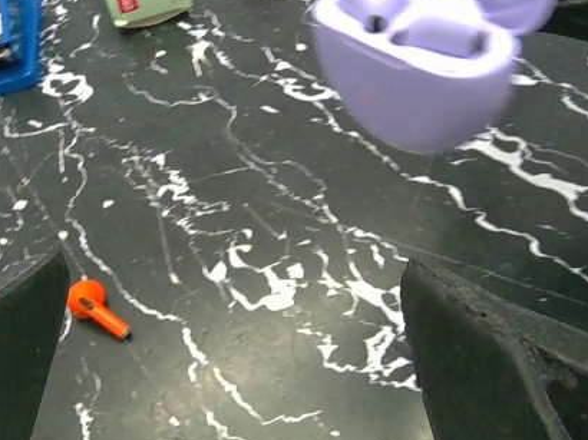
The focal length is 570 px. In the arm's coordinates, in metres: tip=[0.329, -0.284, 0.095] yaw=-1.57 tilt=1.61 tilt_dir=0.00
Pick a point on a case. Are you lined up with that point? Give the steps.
Case: pixel (422, 25)
Where the gripper would land if lowered vertically: (261, 397)
Offset right in the picture ~ 0.047 m
Offset up in the picture ~ 0.014 m
Picture right, in the arm's axes = (cos(yaw), sin(yaw)) = (cos(-1.57), sin(-1.57)) = (0.001, -1.000)
Picture up, in the arm's axes = (-sin(yaw), cos(yaw)) = (1.000, 0.001)
Move = offset right * picture right + offset up * picture up = 0.047 * (0.001, -1.000) + 0.014 * (1.000, 0.001) = (0.014, -0.047) m
New position = tip + move = (0.329, -0.284) + (0.014, -0.047) = (0.343, -0.331) m
Distance to move = sqrt(0.014**2 + (-0.047)**2) = 0.049 m
Lined up (within 0.02 m)? 0.049 >= 0.02, so no
